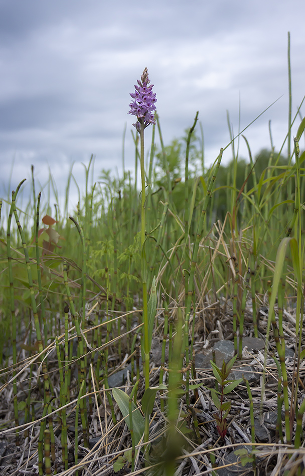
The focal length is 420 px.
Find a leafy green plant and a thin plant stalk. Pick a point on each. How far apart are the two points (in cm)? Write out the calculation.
Leafy green plant: pixel (222, 392), depth ≈ 38.1 cm
Thin plant stalk: pixel (144, 259), depth ≈ 37.9 cm
Gap in the image plane ≈ 14.2 cm
Depth gap = 38.1 − 37.9 = 0.2 cm
Straight-line distance = √(gap in the image plane² + depth gap²) = √(14.2² + 0.2²) = 14.2 cm
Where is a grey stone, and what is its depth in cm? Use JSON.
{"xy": [219, 355], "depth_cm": 47.4}
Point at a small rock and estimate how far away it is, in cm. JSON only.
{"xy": [265, 426], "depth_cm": 39.1}
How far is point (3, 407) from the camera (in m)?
0.610
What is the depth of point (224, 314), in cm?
56.4
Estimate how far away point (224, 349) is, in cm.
48.9
